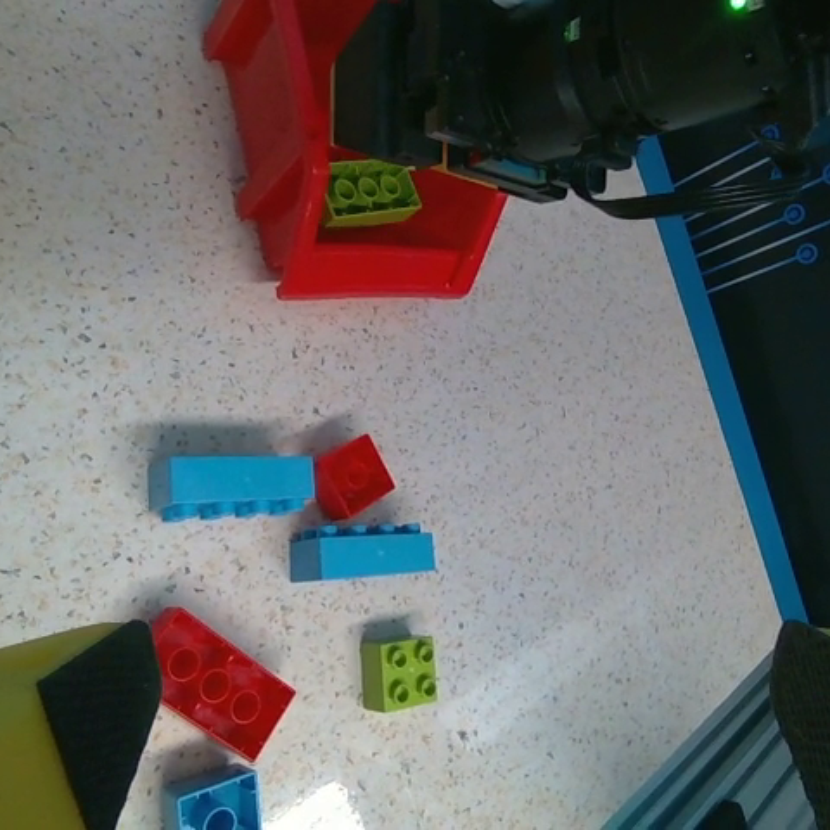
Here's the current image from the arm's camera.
In the camera image, which one lacks the other on its right side: the red lego at pixel (217, 687) or the green lego at pixel (396, 666)? The green lego.
After a horizontal flip of the image, would the green lego at pixel (396, 666) sit on the right side of the red lego at pixel (217, 687)? No.
